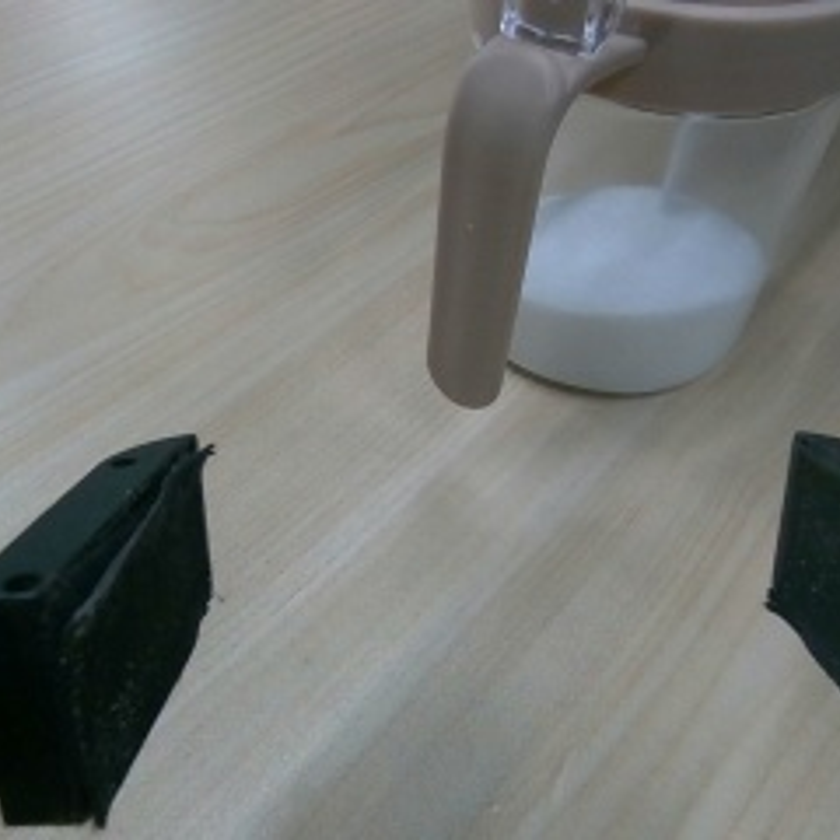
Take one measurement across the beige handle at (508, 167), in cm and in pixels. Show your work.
Physical size ≈ 6.1 cm
Edge pixels: (428, 356), (558, 53)
Size in pixels = √((558 − 428)² + (356 − 53)²) = 330 px
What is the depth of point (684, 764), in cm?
13.6
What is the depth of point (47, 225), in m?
0.231
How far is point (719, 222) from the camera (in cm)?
15.7
